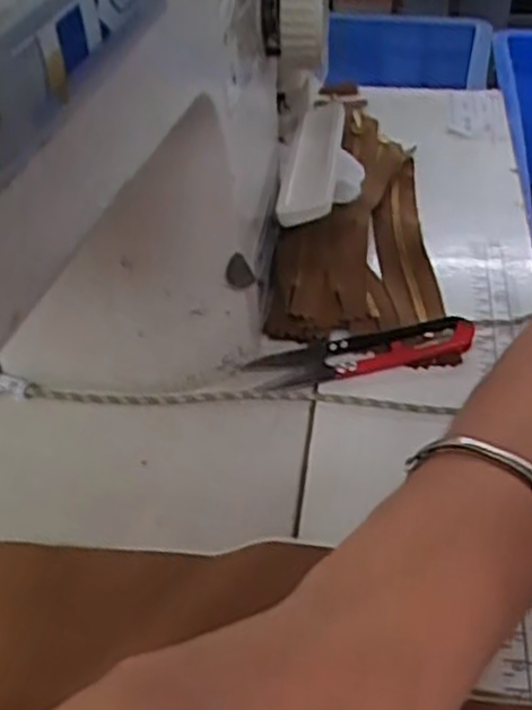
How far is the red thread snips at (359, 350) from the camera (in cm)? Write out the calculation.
Edges: (241, 369), (474, 324)
Actual size ≈ 10.9 cm
Size in pixels = √((474 - 241)² + (369 - 324)²) = 237 px
Focal length ≈ 820 px
Depth = focal length × actual size / size in pixels = 820 × 10.9 / 237 = 37.7 cm
